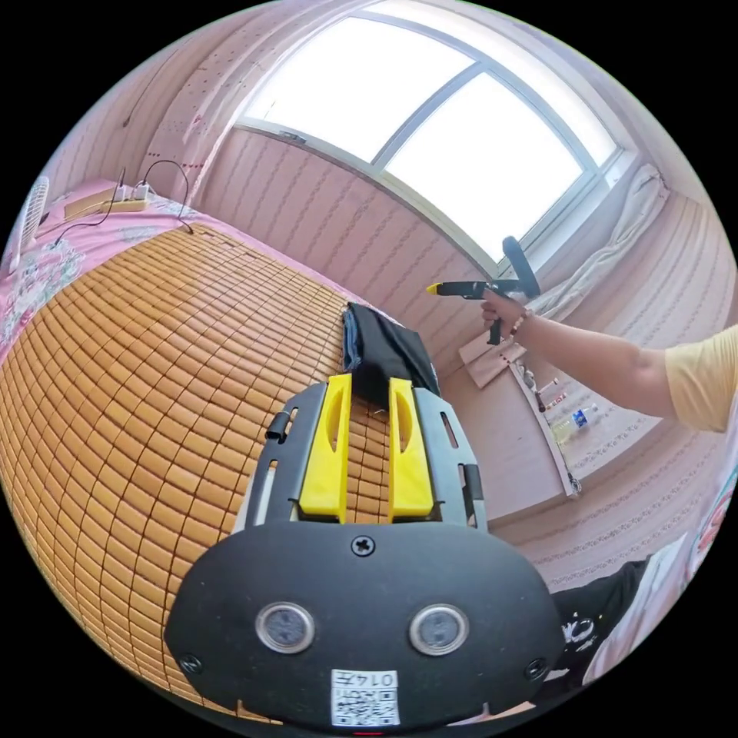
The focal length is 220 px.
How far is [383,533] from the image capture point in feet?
0.155
